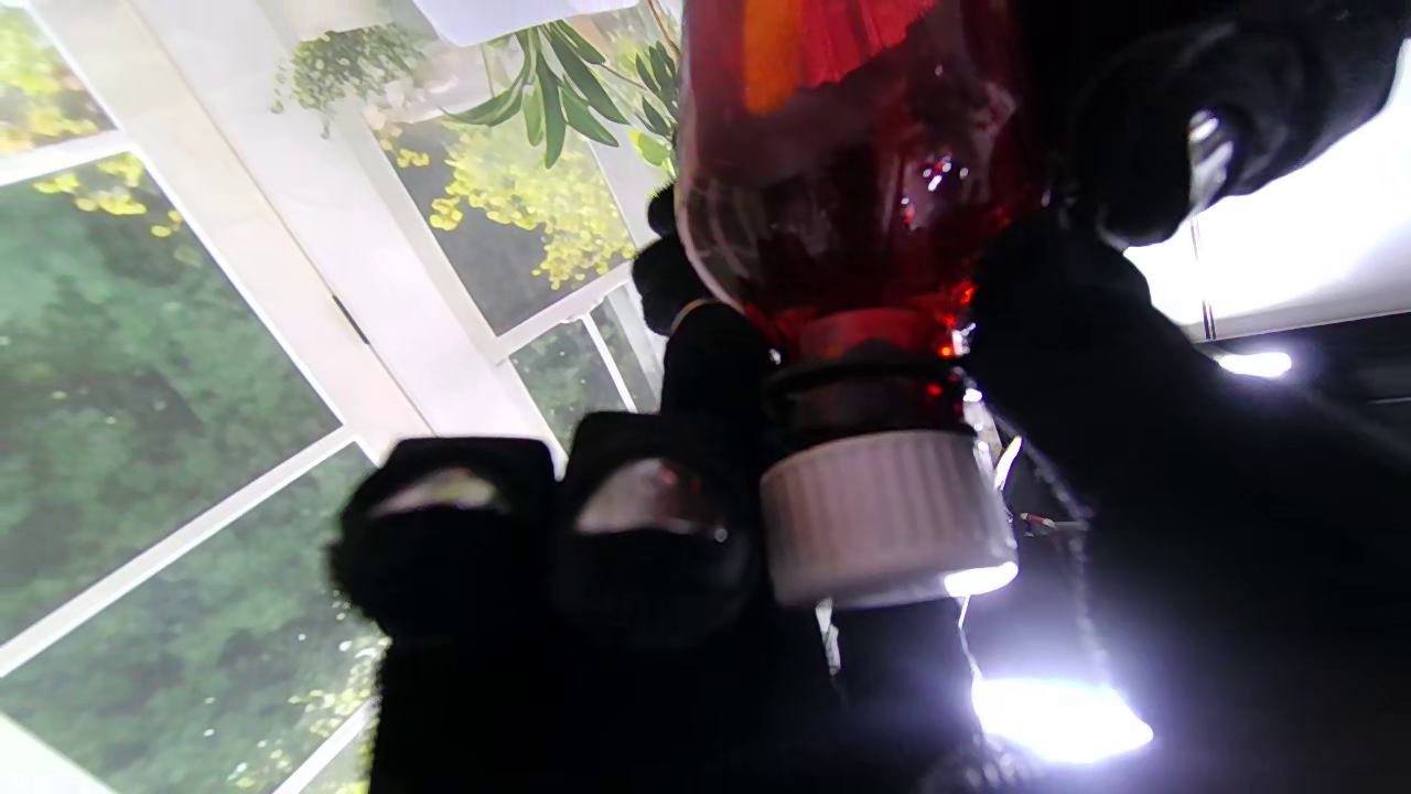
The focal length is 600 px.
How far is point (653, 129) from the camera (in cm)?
67.0
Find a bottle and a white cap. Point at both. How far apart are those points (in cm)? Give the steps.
Bottle: pixel (860, 167), depth ~ 8.0 cm
White cap: pixel (884, 511), depth ~ 7.3 cm
Gap in the image plane ~ 4.4 cm
Depth gap = 8.0 - 7.3 = 0.7 cm
Distance = sqrt(gap in the image plane**2 + depth gap**2) = sqrt(4.4**2 + 0.7**2) = 4.5 cm
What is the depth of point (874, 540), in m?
0.072
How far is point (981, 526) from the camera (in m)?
0.073
